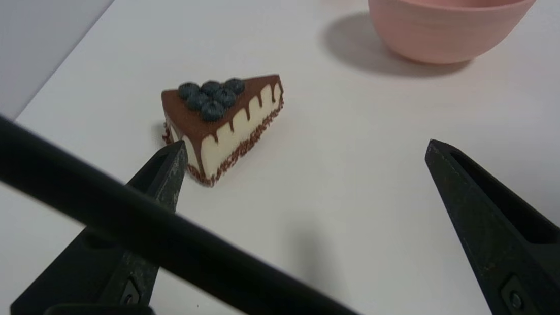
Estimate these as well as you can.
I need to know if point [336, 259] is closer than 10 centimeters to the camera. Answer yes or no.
No.

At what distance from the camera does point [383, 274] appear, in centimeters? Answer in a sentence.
The estimated depth of point [383, 274] from the camera is 18.6 centimeters.

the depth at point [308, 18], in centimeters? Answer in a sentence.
The distance between the camera and point [308, 18] comes out to 42.1 centimeters.

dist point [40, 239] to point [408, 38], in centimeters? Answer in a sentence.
Point [40, 239] and point [408, 38] are 32.4 centimeters apart.

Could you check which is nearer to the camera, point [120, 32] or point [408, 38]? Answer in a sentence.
Between point [120, 32] and point [408, 38], the lens is nearest to point [408, 38].

